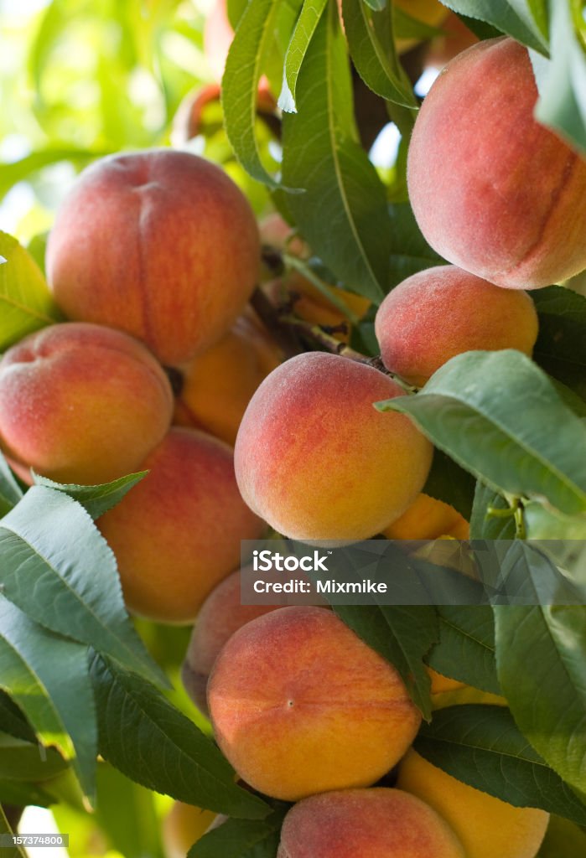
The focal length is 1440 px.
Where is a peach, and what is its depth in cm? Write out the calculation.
Pixel: (156, 250)
Endpoints: (59, 211), (252, 288)
Size in the image = sqrt((252 - 59)^2 + (288 - 211)^2) = 208 px
Real size: about 7.9 cm
Depth = focal length * real size / size in the image = 1440 * 7.9 / 208 = 54.7 cm
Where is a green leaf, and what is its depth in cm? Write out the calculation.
Pixel: (165, 745)
Endpoints: (90, 674), (256, 819)
Size in the image = sqrt((256 - 90)^2 + (819 - 674)^2) = 220 px
Real size: about 6.8 cm
Depth = focal length * real size / size in the image = 1440 * 6.8 / 220 = 44.5 cm
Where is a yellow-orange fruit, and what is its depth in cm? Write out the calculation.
Pixel: (307, 705)
Endpoints: (215, 665), (405, 749)
Size in the image = sqrt((405 - 215)^2 + (749 - 665)^2) = 208 px
Real size: about 6.6 cm
Depth = focal length * real size / size in the image = 1440 * 6.6 / 208 = 45.7 cm
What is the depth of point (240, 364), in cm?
59.0
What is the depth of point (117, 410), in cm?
50.6
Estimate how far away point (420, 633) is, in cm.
46.0
